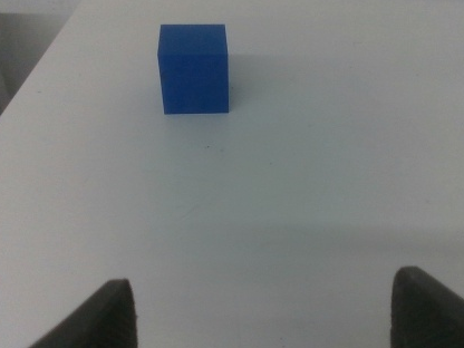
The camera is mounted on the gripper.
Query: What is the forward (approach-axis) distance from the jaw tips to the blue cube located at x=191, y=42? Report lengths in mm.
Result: Approx. 288 mm.
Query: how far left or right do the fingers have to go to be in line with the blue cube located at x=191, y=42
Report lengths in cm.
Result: From here, 4.8 cm left.
